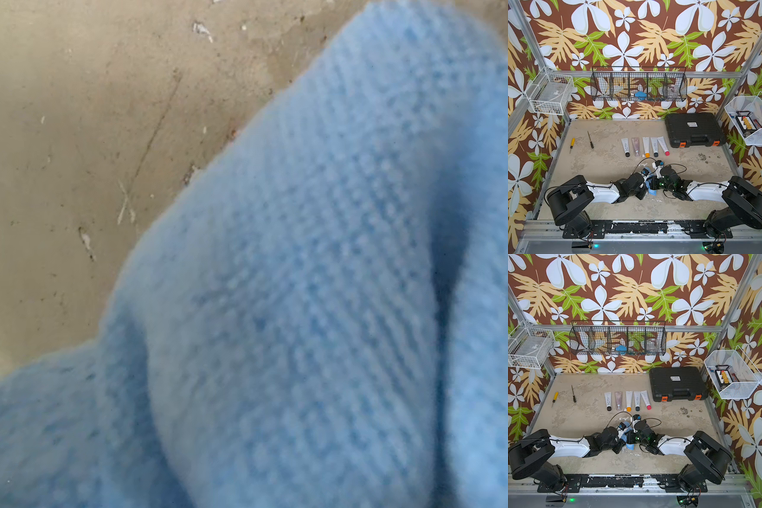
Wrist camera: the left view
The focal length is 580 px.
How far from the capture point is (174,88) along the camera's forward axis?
20.6 cm

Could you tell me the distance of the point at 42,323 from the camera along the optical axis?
251mm

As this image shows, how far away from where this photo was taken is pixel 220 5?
0.193 m

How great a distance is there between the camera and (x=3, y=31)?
309 millimetres

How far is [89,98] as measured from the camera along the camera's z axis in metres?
0.244

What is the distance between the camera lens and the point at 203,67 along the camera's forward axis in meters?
0.196

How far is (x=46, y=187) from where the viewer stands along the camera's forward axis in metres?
0.261

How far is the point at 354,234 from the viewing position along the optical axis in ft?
0.216
